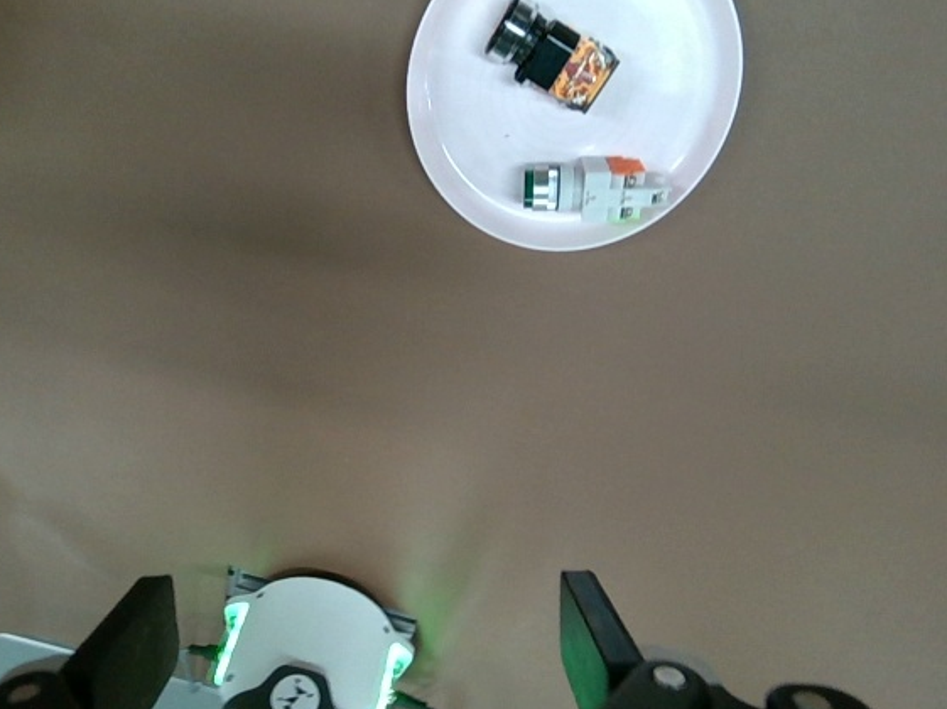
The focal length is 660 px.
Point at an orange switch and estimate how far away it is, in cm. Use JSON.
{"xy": [557, 54], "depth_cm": 34.8}
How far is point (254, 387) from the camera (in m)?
0.515
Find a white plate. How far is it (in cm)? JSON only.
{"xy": [686, 32], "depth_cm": 35.3}
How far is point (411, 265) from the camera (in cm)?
44.8
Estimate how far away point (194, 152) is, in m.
0.430
